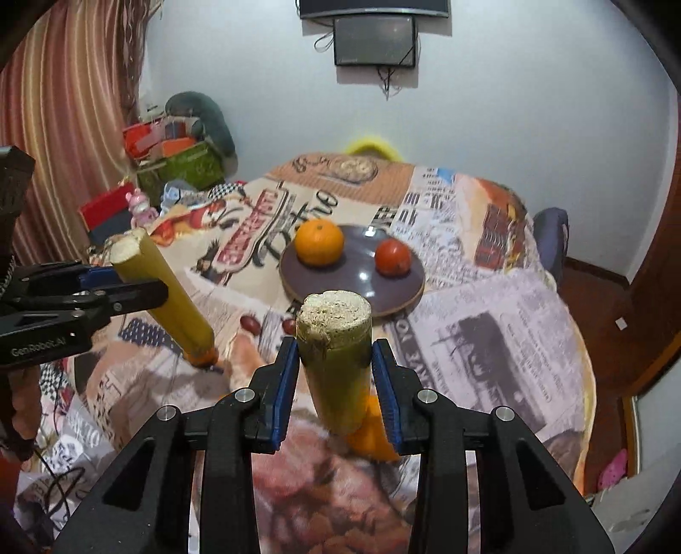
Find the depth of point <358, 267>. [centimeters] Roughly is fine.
36 cm
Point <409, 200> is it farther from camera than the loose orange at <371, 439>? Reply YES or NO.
YES
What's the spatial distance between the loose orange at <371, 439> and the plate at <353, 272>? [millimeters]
228 mm
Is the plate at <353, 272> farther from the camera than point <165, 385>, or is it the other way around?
the plate at <353, 272>
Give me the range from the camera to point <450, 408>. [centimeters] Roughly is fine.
6 cm
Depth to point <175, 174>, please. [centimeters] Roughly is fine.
120 cm
